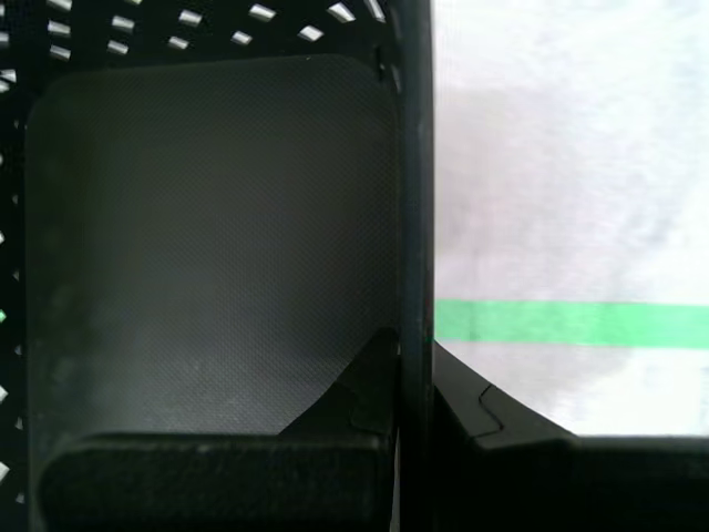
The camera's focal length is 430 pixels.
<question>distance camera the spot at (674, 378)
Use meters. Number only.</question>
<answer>0.185</answer>
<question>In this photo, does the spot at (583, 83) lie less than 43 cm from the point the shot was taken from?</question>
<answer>yep</answer>
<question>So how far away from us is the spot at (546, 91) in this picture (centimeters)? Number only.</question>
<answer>20.2</answer>
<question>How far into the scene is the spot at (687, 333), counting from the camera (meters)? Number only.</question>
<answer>0.185</answer>
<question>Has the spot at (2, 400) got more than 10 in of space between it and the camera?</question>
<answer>nope</answer>
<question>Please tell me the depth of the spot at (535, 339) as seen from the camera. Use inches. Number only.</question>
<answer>7.7</answer>
